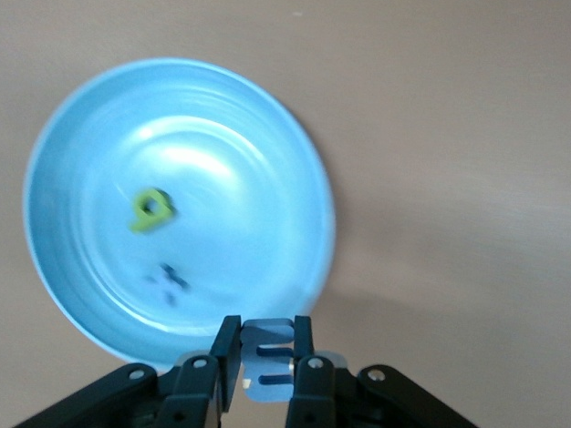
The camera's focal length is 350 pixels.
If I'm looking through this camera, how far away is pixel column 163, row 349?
240 mm
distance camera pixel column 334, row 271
241 mm
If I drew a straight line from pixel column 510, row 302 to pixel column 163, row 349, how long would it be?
236 mm
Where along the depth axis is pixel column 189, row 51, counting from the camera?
232 mm
